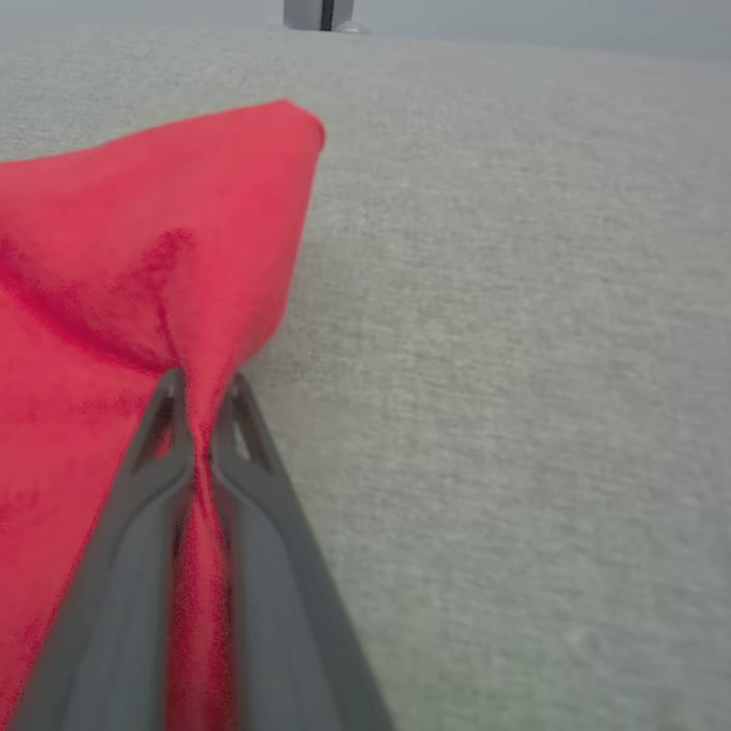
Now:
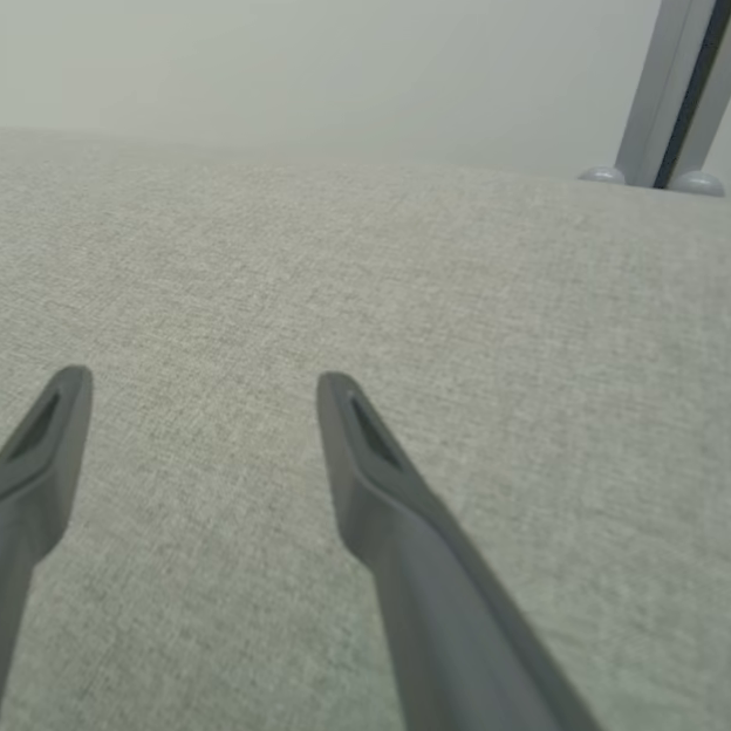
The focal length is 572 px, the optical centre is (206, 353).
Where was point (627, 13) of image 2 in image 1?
out of view
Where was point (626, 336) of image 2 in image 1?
[123, 131]
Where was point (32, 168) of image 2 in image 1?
out of view
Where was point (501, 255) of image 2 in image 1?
[61, 86]
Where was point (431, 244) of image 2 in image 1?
[7, 83]
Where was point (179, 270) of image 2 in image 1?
out of view
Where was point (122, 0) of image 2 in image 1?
out of view
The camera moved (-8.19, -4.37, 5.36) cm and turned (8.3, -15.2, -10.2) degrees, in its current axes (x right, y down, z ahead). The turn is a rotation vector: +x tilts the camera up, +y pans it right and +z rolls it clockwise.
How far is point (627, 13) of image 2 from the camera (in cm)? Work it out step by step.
Same point in image 1: out of view, so can't triangulate
Depth by eye ≈ 40.5 cm
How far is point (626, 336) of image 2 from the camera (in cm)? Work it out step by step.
Same point in image 1: (123, 131)
Lens distortion: too large to triangulate
Depth by eye ≈ 16.0 cm
